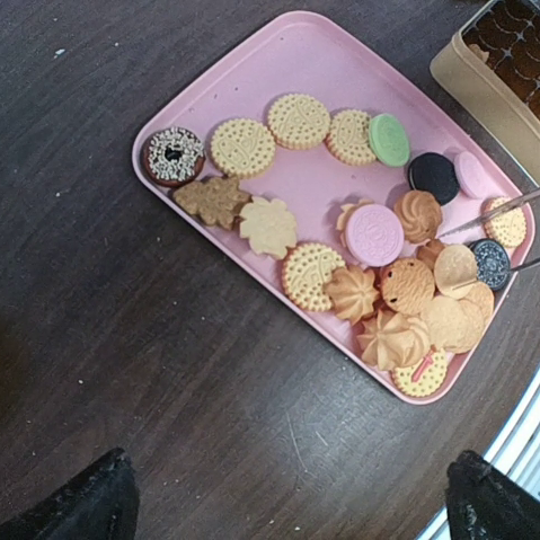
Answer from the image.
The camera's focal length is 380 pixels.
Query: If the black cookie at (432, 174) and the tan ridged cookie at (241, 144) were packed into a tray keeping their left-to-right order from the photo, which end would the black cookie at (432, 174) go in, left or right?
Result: Right
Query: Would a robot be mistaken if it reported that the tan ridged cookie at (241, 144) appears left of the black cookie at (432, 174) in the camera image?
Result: No
